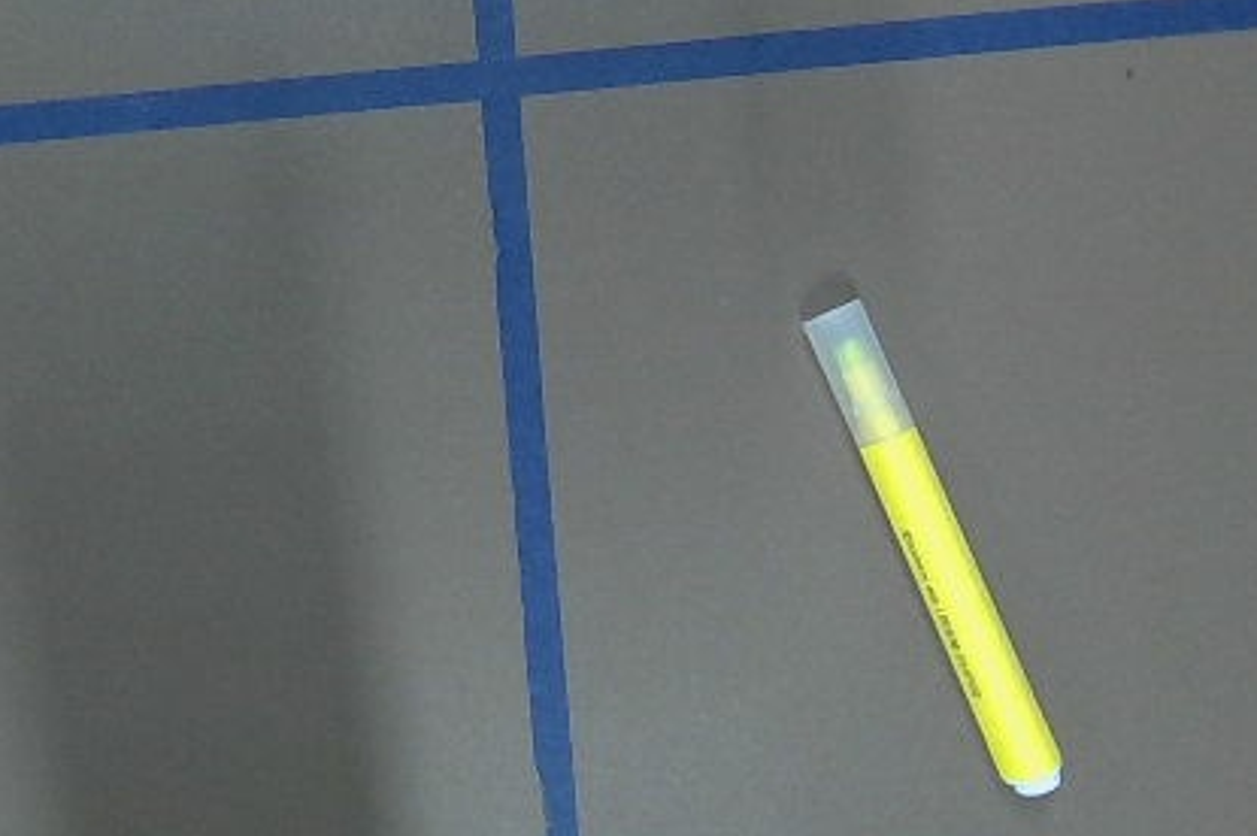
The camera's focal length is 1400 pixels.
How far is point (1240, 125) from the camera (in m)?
0.36
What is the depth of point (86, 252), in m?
0.37
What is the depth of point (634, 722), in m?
0.37
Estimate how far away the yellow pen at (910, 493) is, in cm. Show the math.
Real span ≈ 13.4 cm
Edges: (830, 309), (1042, 791)
Span in pixels = sqrt((1042 - 830)^2 + (791 - 309)^2) = 527 px
Distance from the camera = focal length * real span / span in pixels = 1400 * 13.4 / 527 = 35.6 cm
